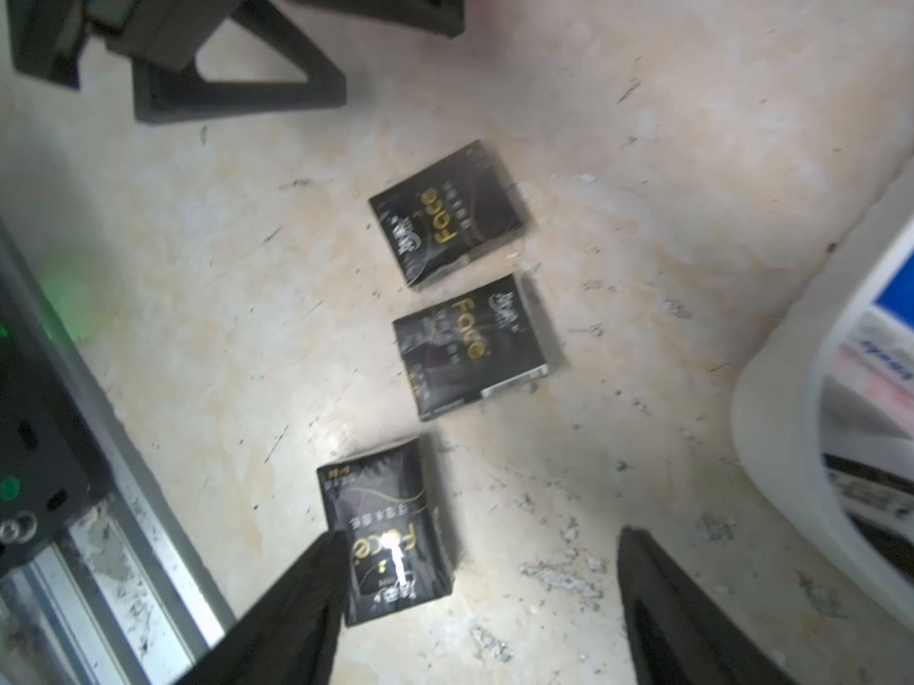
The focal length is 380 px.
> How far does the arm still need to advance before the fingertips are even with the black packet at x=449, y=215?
12.2 centimetres or so.
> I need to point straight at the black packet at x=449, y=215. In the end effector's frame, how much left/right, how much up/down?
It's 1.0 centimetres to the left and 5.5 centimetres up.
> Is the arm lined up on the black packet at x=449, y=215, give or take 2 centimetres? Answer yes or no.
no
